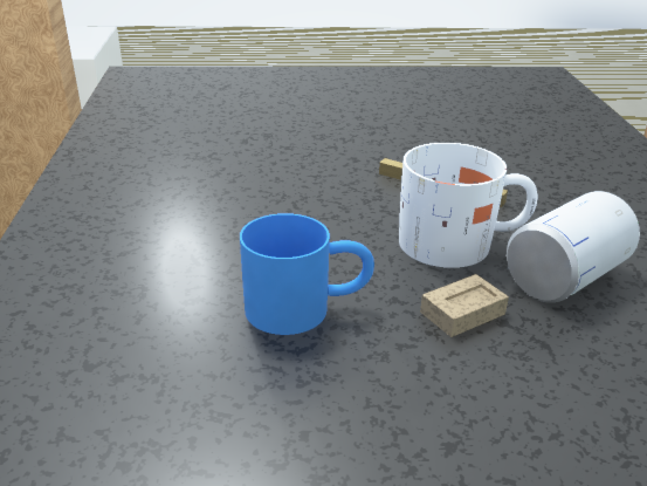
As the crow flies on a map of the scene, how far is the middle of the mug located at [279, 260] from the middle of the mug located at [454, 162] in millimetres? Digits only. 196
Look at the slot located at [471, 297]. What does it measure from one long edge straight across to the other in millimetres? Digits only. 21
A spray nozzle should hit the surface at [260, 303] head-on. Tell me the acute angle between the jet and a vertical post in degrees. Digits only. 89
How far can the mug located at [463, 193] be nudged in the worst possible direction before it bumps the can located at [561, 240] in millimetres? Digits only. 22
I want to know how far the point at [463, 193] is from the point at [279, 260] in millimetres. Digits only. 193
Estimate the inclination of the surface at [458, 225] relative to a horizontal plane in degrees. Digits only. 88
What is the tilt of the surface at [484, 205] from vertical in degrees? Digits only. 1
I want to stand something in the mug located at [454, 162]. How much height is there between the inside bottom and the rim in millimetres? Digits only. 87
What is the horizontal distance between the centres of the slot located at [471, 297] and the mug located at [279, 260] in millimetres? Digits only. 161
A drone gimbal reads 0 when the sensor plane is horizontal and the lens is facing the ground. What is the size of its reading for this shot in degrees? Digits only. 59
